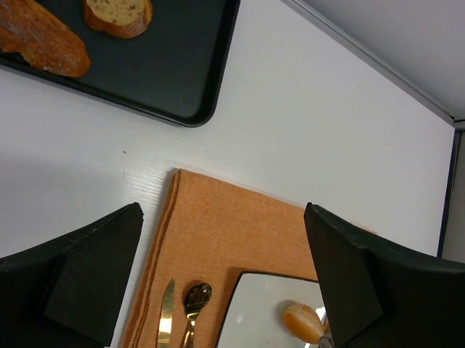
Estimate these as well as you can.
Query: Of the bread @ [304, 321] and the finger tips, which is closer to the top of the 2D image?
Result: the finger tips
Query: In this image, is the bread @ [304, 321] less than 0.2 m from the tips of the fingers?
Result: no
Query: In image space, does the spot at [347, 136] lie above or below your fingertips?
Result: above
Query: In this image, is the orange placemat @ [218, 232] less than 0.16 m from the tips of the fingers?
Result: no
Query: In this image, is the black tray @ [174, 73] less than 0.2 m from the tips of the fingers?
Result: no
